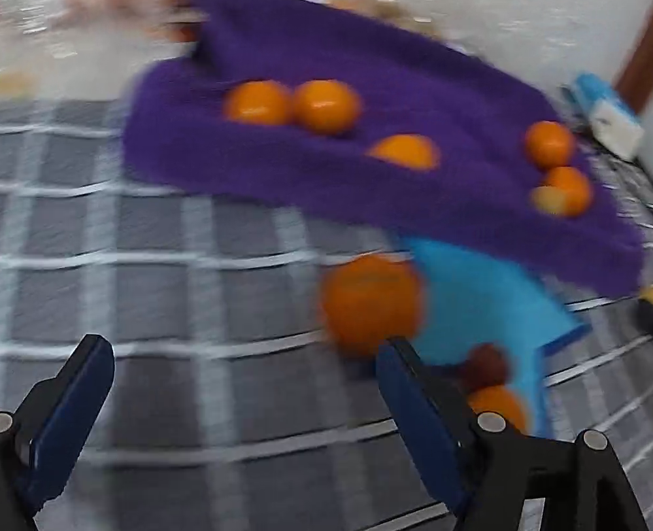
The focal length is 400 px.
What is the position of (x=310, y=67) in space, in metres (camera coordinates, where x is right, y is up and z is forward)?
(-0.008, 0.146, 0.274)

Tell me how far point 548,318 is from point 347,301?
14.7 cm

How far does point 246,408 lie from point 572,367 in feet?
0.620

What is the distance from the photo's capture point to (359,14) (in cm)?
29.5

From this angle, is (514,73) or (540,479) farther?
(514,73)

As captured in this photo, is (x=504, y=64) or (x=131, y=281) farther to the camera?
(x=504, y=64)

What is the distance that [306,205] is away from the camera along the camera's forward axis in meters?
0.186

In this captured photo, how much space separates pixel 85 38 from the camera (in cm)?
20.1

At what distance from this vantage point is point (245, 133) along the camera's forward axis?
160mm

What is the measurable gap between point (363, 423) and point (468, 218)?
0.112m

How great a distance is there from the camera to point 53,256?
5.45 inches

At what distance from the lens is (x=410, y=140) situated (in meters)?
0.206

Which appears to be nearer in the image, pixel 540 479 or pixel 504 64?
pixel 540 479

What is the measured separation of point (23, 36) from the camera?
0.579 ft

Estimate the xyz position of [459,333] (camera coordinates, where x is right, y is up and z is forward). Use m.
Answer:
(0.066, -0.033, 0.190)

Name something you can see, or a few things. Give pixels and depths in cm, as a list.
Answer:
- large orange (371,303): 14.9 cm

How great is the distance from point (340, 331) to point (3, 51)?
265 mm

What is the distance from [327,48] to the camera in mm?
297
